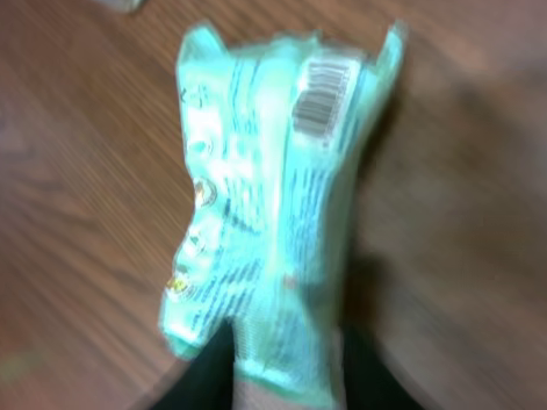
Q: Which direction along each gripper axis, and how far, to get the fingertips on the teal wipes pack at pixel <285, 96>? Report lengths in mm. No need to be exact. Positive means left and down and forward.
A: [+4, -53, +40]
